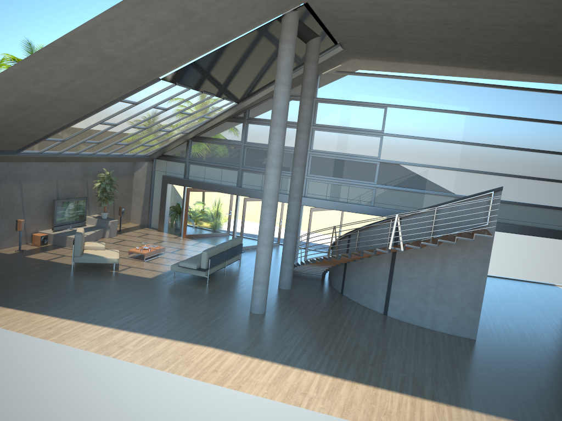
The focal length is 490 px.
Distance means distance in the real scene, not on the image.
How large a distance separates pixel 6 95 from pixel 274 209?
594 cm

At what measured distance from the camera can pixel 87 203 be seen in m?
17.9

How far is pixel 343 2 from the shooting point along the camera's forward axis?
10278mm

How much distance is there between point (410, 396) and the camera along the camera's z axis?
8359 millimetres

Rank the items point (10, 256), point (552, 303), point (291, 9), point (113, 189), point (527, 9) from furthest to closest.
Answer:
point (113, 189) → point (552, 303) → point (10, 256) → point (291, 9) → point (527, 9)

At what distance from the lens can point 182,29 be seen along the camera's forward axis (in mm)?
9580

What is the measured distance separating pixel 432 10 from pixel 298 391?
7983mm

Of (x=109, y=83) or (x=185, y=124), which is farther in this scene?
(x=185, y=124)

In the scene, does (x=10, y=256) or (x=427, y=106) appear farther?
(x=427, y=106)

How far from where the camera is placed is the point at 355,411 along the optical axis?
7.64 metres

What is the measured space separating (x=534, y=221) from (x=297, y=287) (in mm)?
8454

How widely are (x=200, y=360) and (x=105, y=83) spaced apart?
638 cm

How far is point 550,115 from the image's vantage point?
51.8 ft

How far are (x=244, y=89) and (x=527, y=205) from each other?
32.8 ft

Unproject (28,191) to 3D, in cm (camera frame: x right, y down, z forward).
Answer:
(-787, -59, 1515)

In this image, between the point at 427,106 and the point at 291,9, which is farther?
the point at 427,106

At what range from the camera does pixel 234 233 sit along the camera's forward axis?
1842 centimetres

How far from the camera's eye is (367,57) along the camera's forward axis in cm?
1577

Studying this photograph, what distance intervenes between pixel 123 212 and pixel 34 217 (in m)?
3.62

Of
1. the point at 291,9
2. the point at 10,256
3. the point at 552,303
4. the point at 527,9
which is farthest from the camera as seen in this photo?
the point at 552,303

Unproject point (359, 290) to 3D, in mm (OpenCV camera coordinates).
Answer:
(2127, 2157, 13147)

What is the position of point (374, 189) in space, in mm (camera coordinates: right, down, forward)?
(3209, -710, 16790)

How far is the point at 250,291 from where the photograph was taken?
519 inches
